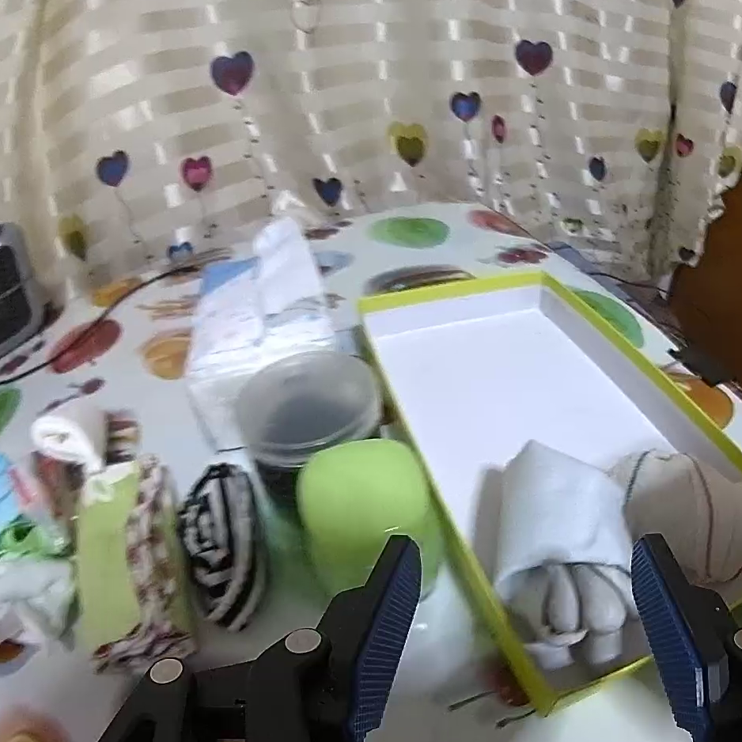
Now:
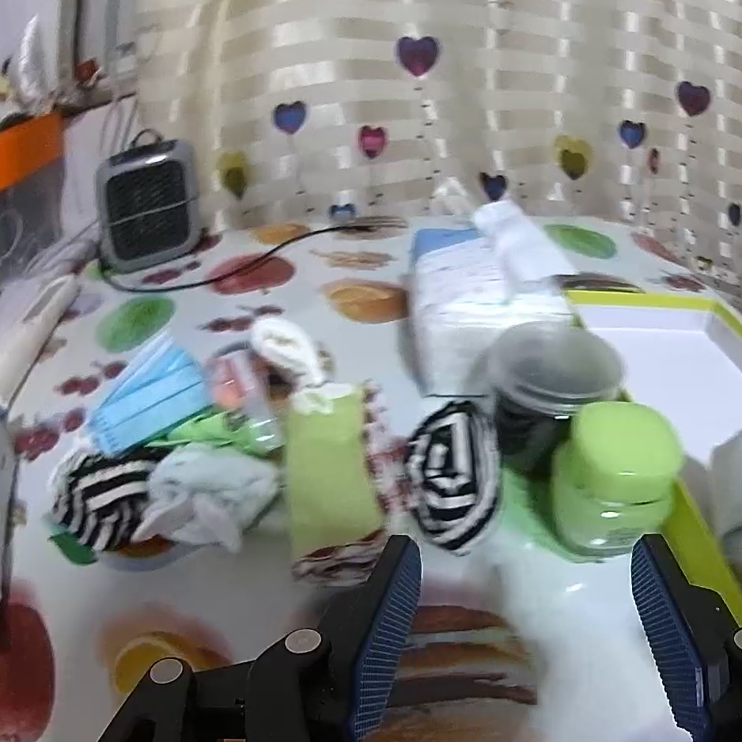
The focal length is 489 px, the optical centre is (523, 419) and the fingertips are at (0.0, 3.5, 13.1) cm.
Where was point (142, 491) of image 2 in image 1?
out of view
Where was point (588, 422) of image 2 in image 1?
[310, 476]
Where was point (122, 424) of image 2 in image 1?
out of view
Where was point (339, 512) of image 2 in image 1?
[113, 607]
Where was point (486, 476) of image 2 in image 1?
[241, 546]
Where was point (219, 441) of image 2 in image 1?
[23, 549]
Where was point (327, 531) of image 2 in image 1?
[104, 628]
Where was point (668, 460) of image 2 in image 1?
[409, 504]
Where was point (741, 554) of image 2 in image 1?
[525, 602]
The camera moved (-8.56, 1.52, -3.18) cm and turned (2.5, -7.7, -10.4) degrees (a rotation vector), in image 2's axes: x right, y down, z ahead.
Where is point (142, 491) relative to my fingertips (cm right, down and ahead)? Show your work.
Same point in image 1: out of view, so can't triangulate
Depth by eye: about 16.5 cm
Right of the camera: about -16.7 cm
Down from the camera: about 3.2 cm
Offset = (right, down, depth) - fingertips = (-16.7, 3.2, 16.5) - (0.0, 3.5, 13.1) = (-16.7, -0.3, 3.4) cm
Between the fingers? no
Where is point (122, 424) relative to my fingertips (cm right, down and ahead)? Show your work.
Same point in image 1: out of view, so can't triangulate
Depth by eye: about 17.4 cm
Right of the camera: about -19.1 cm
Down from the camera: about 0.2 cm
Offset = (right, down, depth) - fingertips = (-19.1, 0.2, 17.4) - (0.0, 3.5, 13.1) = (-19.1, -3.3, 4.3) cm
Between the fingers? no
